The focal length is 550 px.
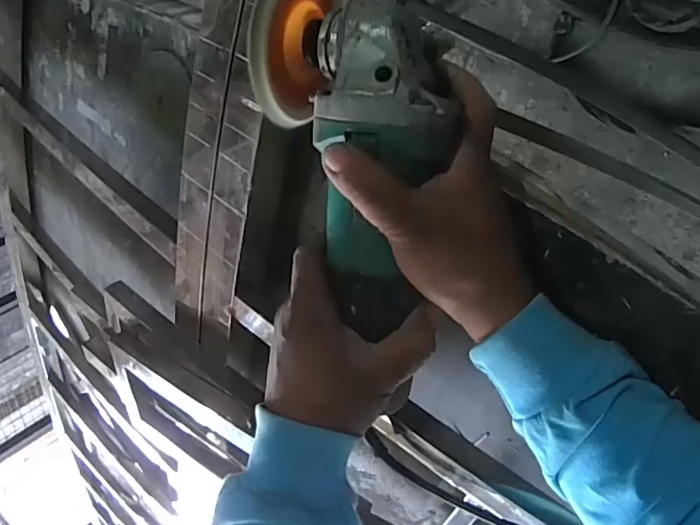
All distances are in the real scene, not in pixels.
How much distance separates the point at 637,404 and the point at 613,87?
2.364 ft

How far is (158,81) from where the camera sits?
48.5 centimetres

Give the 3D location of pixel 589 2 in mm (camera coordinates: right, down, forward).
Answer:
(396, -452, 794)

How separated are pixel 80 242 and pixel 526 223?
62.1 cm

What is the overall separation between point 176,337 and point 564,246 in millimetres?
383

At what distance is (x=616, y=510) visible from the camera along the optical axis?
26.7 cm

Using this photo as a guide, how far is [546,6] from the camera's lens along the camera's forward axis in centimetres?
84.8

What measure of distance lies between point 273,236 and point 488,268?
211mm

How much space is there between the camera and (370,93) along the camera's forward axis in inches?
10.48

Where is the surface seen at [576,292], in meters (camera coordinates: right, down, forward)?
(0.142, 0.018, 0.324)

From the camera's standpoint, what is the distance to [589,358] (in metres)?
0.273

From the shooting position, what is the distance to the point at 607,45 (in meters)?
0.806

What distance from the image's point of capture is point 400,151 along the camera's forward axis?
275 mm

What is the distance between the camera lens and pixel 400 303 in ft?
1.029

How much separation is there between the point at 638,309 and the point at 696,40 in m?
0.666

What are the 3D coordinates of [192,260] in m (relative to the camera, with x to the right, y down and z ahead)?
(-0.138, -0.002, 0.465)

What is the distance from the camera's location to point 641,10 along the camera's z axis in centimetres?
73.3
